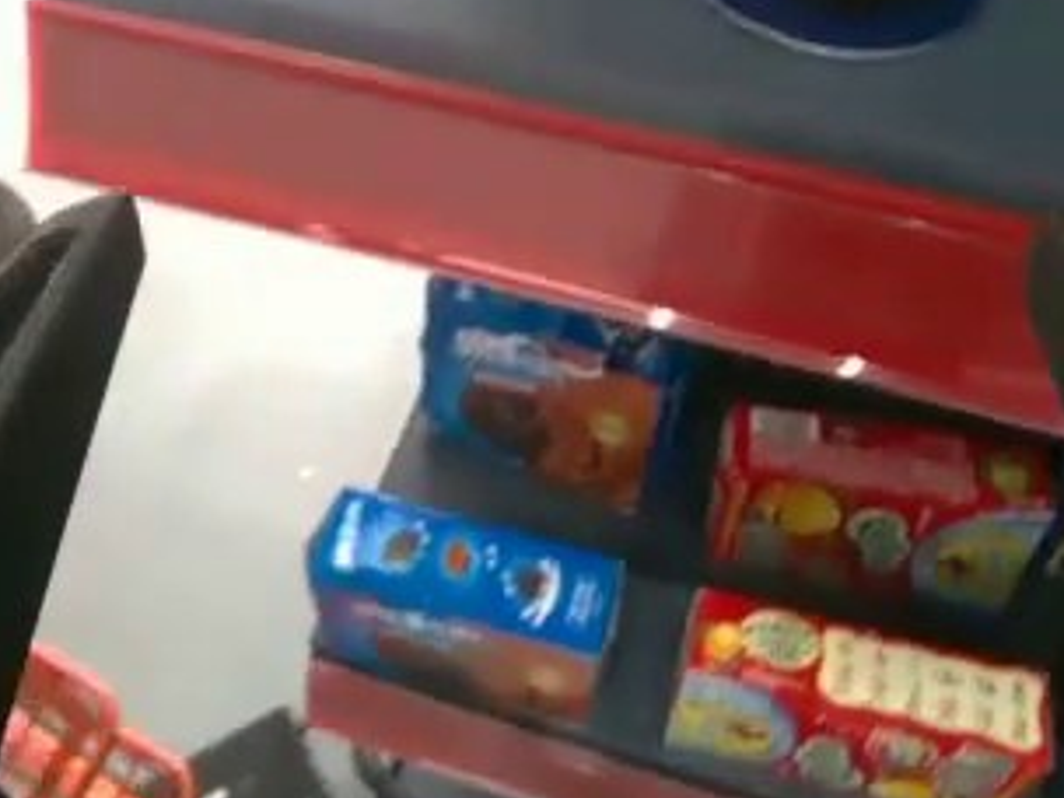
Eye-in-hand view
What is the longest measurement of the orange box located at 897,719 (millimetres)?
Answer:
My estimate is 151 millimetres.
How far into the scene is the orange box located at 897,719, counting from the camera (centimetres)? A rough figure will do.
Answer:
It's about 47 centimetres away.
